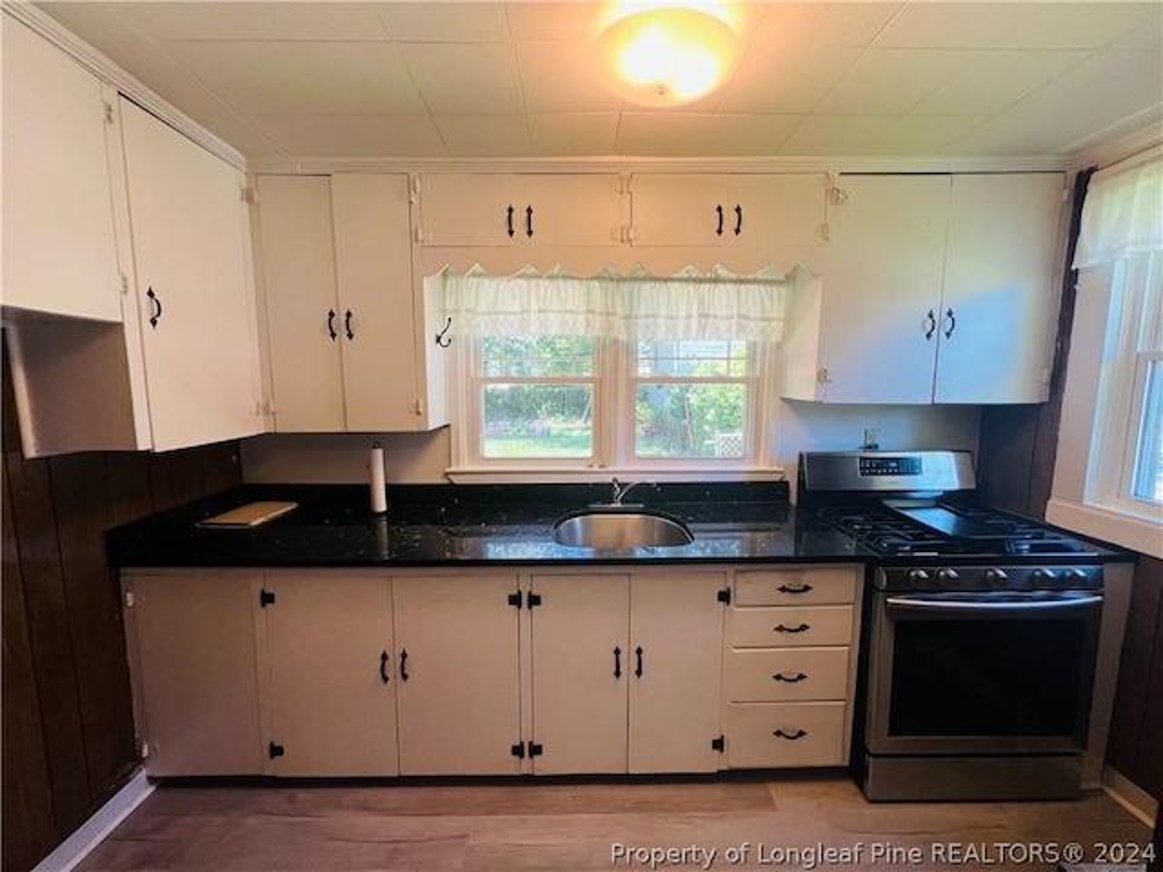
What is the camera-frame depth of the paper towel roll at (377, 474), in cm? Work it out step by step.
Edges: (375, 442), (379, 514)
Actual size parallel to the image plane ≈ 32.1 cm
Size in the image = √((379 - 375)² + (514 - 442)²) = 72 px
Focal length ≈ 510 px
Distance = focal length × actual size / size in the image = 510 × 32.1 / 72 = 227.4 cm
